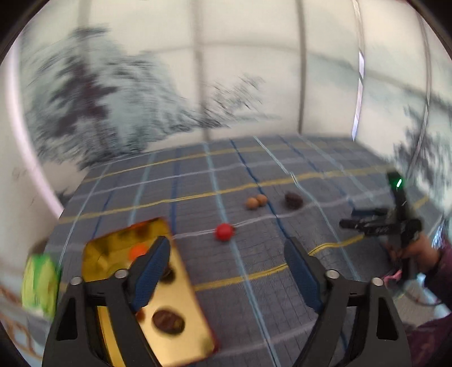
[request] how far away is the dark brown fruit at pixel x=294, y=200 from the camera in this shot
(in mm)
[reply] 344 mm
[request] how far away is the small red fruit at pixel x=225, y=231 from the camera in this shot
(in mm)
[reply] 293 mm
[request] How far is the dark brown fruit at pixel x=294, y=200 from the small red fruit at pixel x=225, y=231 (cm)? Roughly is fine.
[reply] 16 cm
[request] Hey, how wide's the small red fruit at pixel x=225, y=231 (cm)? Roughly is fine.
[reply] 3 cm
